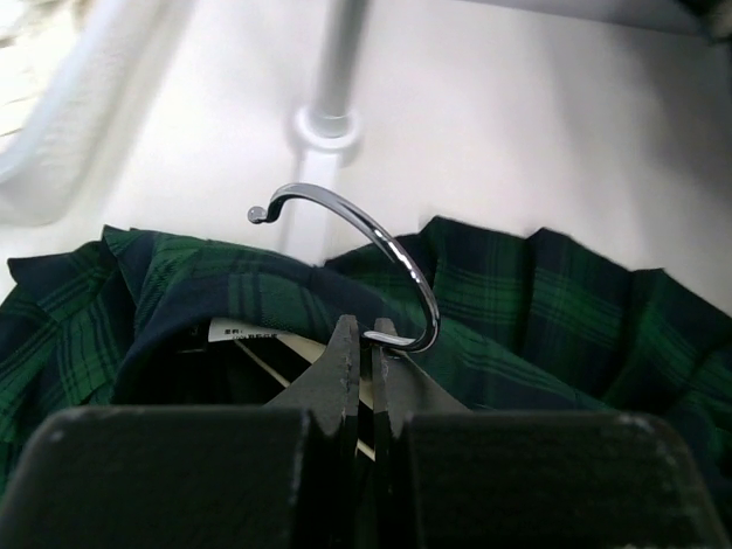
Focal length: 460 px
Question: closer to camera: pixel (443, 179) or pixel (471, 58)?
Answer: pixel (443, 179)

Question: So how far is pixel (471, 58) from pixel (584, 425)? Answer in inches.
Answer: 20.0 inches

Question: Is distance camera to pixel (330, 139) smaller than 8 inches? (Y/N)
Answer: N

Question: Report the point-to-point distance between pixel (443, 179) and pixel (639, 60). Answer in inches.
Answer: 12.1 inches

